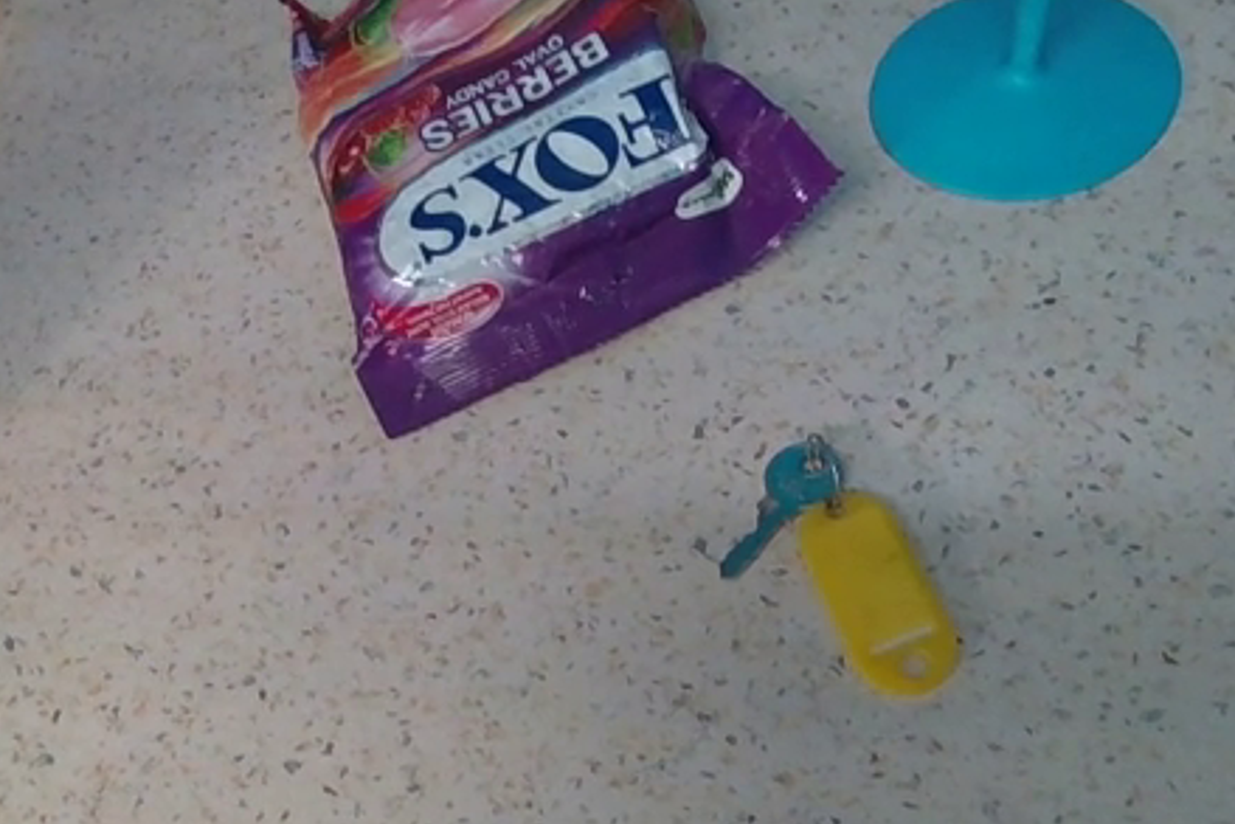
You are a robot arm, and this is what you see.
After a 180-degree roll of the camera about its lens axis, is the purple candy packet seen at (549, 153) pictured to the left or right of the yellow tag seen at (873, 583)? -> right
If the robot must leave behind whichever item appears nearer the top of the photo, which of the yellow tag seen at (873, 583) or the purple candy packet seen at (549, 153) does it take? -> the yellow tag
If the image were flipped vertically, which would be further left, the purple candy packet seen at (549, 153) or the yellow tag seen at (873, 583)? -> the purple candy packet
